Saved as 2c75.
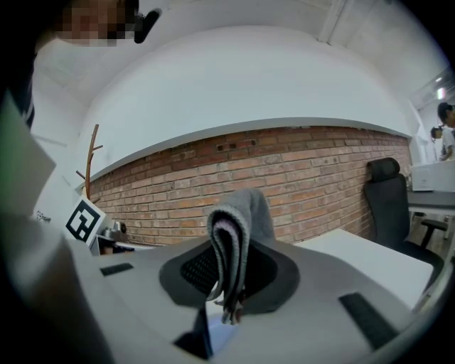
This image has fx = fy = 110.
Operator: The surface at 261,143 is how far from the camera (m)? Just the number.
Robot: 0.598
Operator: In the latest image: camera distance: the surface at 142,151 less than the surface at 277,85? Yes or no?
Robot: No.
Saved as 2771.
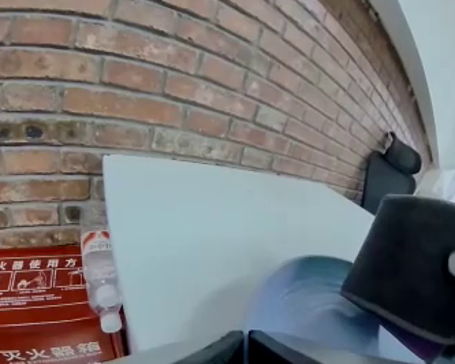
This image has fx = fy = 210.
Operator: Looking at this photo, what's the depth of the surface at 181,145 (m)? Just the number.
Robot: 0.488
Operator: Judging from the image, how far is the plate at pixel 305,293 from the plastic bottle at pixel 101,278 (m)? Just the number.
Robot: 0.287
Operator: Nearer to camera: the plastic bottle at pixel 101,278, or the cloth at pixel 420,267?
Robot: cloth
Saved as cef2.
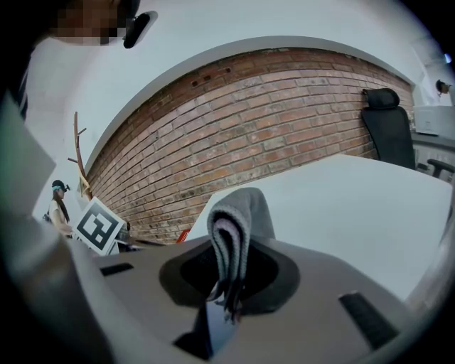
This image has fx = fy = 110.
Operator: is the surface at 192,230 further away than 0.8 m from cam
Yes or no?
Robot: No.
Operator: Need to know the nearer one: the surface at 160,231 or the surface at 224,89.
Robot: surface at 224,89
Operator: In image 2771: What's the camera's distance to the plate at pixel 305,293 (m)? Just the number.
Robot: 0.152
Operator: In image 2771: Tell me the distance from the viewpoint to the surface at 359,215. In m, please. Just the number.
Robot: 0.600
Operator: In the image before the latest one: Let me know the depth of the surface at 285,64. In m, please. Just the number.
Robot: 0.538
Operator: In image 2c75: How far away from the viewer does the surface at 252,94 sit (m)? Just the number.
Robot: 0.477
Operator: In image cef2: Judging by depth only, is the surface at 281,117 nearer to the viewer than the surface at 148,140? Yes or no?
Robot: Yes.
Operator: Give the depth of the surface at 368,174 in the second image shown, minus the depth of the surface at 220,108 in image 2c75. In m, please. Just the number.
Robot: 0.462
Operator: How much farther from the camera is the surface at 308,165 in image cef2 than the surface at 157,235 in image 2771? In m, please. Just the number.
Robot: 0.305
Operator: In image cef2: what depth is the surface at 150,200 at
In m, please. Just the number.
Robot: 0.702
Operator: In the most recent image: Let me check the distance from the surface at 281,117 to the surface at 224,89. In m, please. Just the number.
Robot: 0.331
